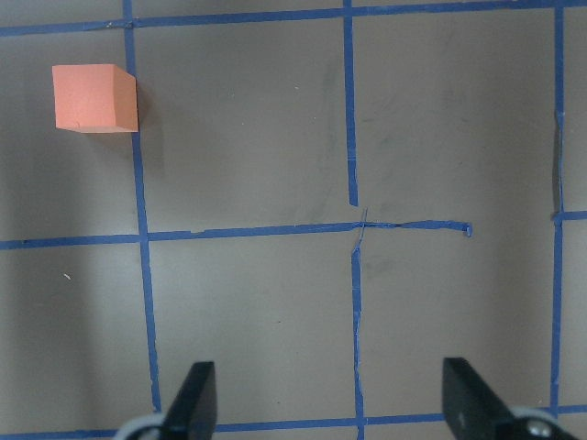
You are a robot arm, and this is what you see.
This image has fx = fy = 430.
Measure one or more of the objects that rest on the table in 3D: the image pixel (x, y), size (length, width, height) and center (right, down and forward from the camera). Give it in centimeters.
1. orange cube: [90, 98]; [6.5, 6.4, 6.1]; [-20.3, -12.3, 44.8] cm

